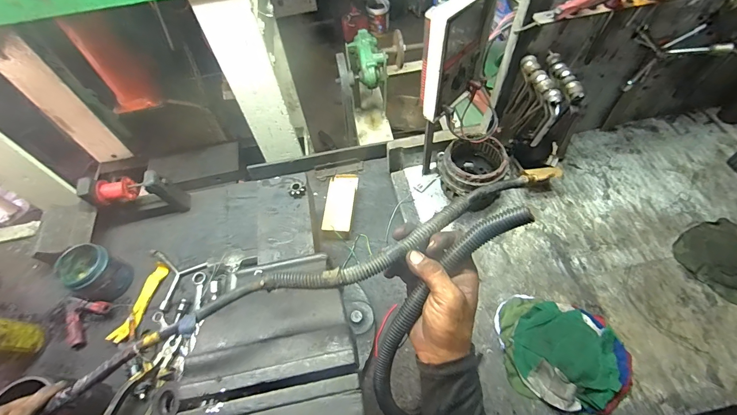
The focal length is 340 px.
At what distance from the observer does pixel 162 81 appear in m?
1.031

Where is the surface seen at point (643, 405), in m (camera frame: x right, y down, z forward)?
(0.437, 0.314, 0.542)

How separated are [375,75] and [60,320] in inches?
35.47

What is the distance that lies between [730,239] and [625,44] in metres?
0.432

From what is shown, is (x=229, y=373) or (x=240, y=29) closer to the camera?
(x=229, y=373)

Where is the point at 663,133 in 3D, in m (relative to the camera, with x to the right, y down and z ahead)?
(0.723, -0.180, 0.838)

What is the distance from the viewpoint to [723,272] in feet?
2.073

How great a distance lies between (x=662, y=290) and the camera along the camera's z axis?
0.637 m

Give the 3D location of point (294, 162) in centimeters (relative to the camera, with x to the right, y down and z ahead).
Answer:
(-18.3, -11.1, 84.8)

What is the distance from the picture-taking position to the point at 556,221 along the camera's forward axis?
730 millimetres

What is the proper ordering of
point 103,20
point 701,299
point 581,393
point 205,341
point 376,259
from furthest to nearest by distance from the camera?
point 103,20 > point 701,299 > point 581,393 > point 205,341 > point 376,259

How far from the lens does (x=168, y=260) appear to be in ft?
2.483

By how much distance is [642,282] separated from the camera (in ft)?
2.117

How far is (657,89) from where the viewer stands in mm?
761

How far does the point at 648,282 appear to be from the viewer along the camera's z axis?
0.646 m

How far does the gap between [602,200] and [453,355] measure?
0.617 metres

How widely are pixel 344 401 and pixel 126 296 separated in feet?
2.035

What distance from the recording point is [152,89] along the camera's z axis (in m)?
1.023

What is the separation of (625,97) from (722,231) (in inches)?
13.05

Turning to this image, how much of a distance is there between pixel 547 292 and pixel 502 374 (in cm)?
18.0

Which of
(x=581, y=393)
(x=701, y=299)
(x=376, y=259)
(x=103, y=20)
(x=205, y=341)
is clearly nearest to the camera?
(x=376, y=259)

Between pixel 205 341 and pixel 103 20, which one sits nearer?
pixel 205 341

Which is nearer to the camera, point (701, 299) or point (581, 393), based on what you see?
point (581, 393)
